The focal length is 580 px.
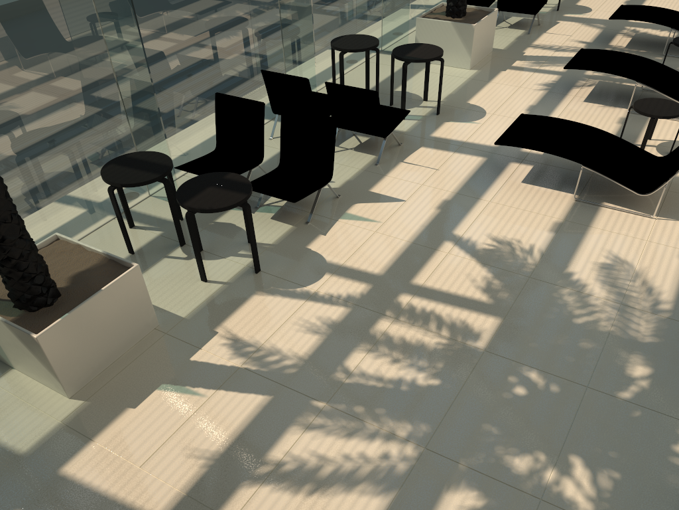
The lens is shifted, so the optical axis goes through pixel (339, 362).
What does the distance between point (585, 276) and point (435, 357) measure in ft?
5.97

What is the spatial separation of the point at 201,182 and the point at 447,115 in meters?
4.32

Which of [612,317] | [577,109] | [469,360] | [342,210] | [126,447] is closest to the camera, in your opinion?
[126,447]

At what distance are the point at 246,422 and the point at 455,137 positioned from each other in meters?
5.23

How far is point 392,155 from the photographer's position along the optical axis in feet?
23.8

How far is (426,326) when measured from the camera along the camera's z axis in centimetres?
496

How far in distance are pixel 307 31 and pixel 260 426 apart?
5.78 metres

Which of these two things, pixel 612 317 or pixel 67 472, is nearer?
pixel 67 472

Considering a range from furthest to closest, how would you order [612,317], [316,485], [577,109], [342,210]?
[577,109], [342,210], [612,317], [316,485]

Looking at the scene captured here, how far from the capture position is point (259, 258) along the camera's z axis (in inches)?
227

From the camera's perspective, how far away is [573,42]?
1011 centimetres

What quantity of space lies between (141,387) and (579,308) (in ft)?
12.3

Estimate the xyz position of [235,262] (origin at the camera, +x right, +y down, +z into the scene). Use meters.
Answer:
(-1.03, -0.99, 5.73)

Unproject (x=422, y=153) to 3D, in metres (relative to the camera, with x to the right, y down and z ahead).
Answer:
(1.05, -2.64, 7.28)

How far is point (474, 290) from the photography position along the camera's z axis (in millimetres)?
5287

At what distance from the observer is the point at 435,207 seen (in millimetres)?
6339

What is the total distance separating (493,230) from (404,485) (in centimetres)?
326

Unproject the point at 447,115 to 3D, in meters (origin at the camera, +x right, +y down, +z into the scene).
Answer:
(1.50, -3.44, 8.07)

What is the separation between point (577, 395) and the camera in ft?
14.3

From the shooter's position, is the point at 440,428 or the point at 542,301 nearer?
the point at 440,428

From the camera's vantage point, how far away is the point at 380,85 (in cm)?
895

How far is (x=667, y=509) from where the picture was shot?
366 centimetres

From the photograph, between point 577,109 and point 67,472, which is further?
point 577,109
